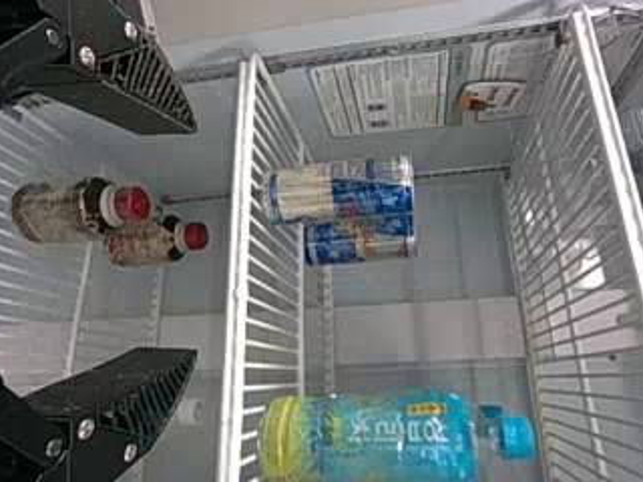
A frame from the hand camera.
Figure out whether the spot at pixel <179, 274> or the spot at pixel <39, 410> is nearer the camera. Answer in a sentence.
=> Pretty sure it's the spot at pixel <39, 410>.
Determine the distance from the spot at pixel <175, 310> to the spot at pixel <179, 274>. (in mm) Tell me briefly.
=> 59 mm or so.
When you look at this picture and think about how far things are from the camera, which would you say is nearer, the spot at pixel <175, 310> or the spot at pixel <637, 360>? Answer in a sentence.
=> That's the spot at pixel <637, 360>.
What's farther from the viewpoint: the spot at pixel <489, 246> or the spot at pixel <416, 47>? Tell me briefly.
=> Farther: the spot at pixel <489, 246>
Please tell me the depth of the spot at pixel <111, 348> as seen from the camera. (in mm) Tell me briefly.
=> 624 mm.
